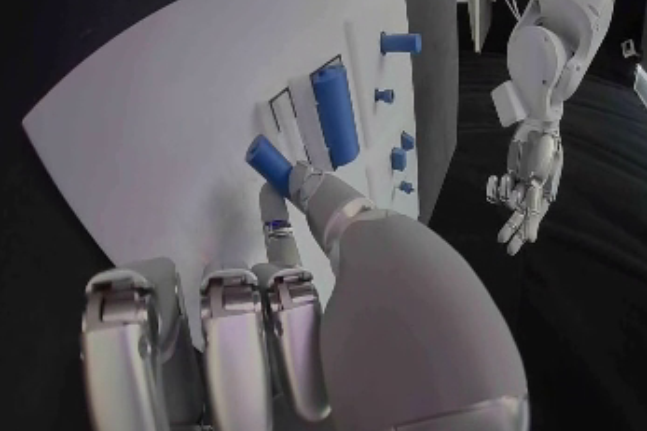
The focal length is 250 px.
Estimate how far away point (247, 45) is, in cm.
13.3
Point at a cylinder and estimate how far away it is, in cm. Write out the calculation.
Location: (332, 112)
Edges: (319, 116), (352, 109)
Size in the image = √((352 - 319)² + (116 - 109)²) = 34 px
Actual size ≈ 2.5 cm
Depth = focal length · actual size / size in the image = 250 · 2.5 / 34 = 18.4 cm
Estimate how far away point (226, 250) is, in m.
0.154
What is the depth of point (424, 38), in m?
0.372
